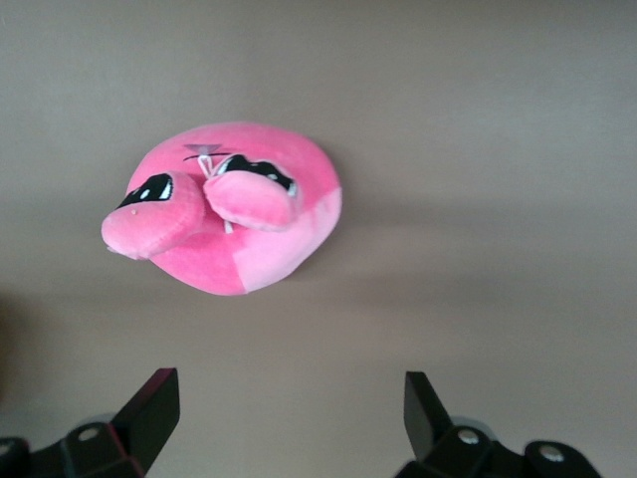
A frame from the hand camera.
- Is the spot at pixel [48, 216] more in the foreground than the spot at pixel [202, 409]? Answer yes or no.
- yes
- Give the depth of the spot at pixel [264, 181] relative to the camera.
- Maybe 21.5 centimeters.
- Camera-to-spot at pixel [281, 52] range?
- Around 37.8 centimeters.
